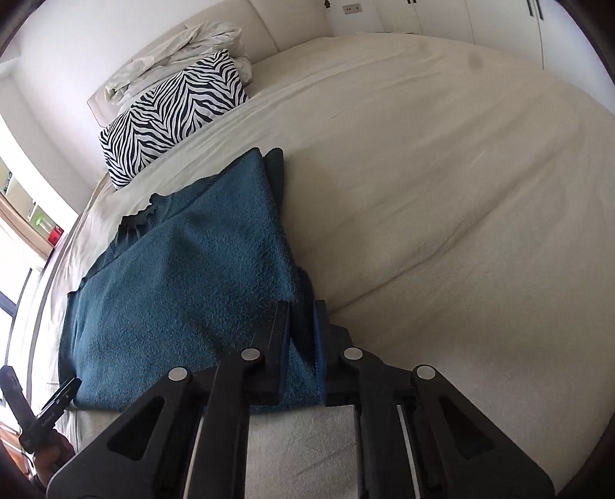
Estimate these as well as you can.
The camera sees the surface at (264, 416) at a depth of 4.5 inches.
The camera's distance to the surface at (441, 127) comes out to 7.7 inches.
Looking through the camera, the surface at (429, 289) is about 4.8 inches away.
Out of the surface at (210, 182) and the surface at (477, 202), the one further from the camera is the surface at (210, 182).
As the crow flies, the surface at (477, 202) to the surface at (210, 182) is 10.7 inches.
Measured point to point, the surface at (359, 109) and the surface at (429, 289) are 10.0 inches apart.
